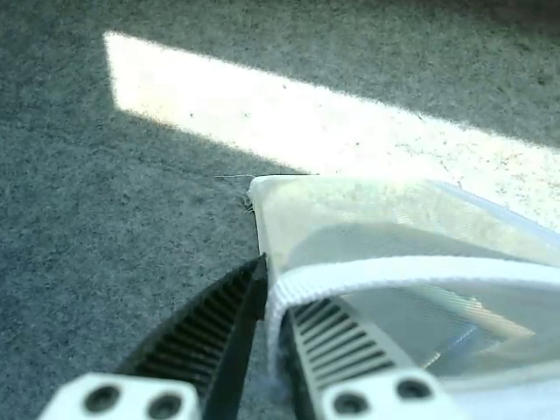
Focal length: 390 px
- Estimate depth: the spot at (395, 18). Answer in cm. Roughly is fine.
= 32
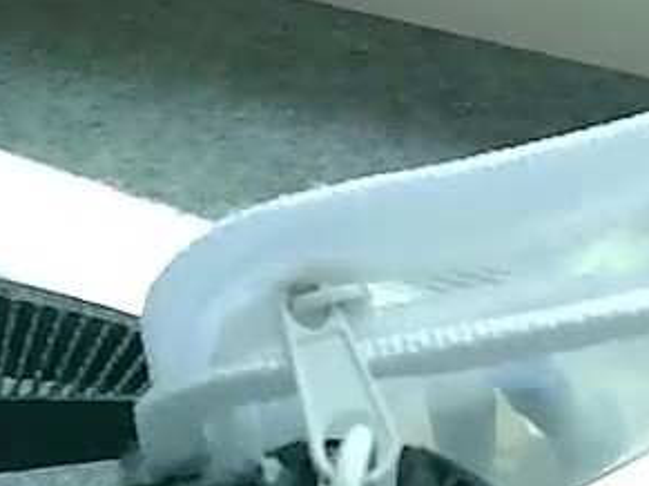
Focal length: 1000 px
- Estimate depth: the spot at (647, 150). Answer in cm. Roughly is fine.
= 14
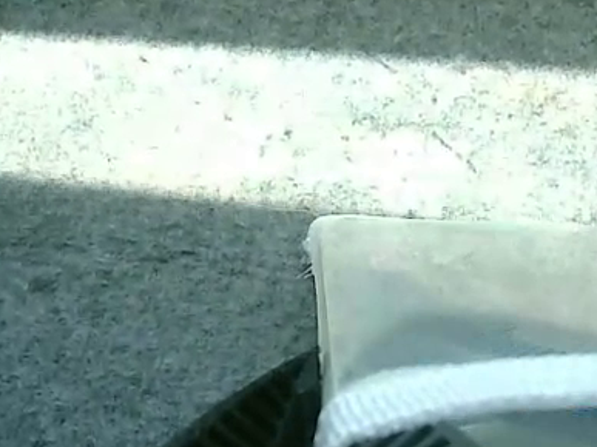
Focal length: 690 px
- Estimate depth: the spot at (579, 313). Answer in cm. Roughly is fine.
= 26
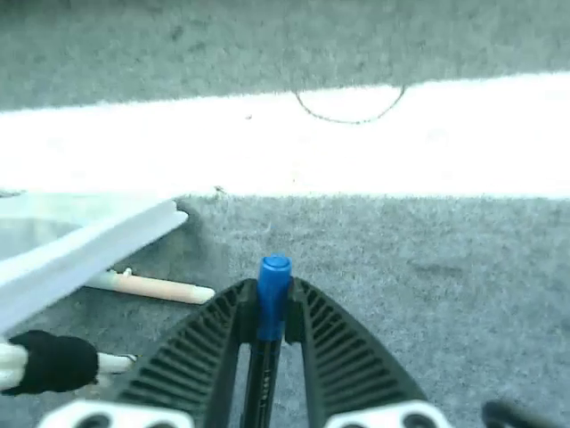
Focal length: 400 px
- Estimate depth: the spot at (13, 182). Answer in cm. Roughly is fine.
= 31
